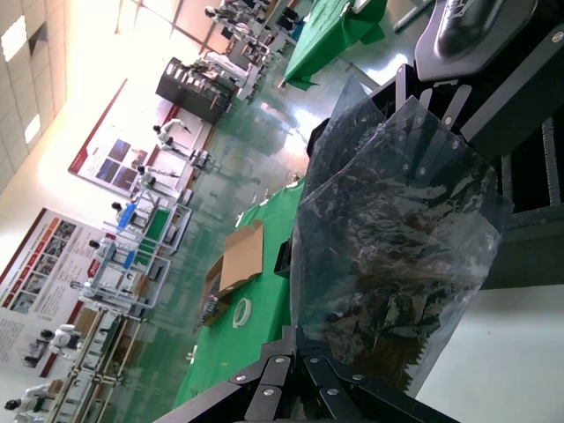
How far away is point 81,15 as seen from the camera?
6394 millimetres

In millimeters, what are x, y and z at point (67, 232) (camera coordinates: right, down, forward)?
(-4299, 453, 6944)

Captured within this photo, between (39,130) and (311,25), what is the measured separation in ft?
22.889

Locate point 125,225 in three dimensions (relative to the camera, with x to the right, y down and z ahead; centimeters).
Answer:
(-268.4, 26.7, 600.1)

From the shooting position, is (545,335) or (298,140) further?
(298,140)

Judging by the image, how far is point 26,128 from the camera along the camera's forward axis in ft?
20.875

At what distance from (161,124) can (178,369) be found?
590.3cm

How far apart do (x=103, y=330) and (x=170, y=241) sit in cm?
193.1

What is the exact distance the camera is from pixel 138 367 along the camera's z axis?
210.38 inches

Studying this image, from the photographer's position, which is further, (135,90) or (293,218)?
(135,90)

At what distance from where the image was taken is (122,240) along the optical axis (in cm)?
657.7

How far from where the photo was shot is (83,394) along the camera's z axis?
221.42 inches

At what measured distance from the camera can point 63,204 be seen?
698.6 centimetres

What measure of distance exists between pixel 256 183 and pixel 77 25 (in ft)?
17.028

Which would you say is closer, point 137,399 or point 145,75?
point 137,399

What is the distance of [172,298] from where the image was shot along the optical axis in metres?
5.418

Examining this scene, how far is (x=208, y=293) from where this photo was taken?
4.346ft
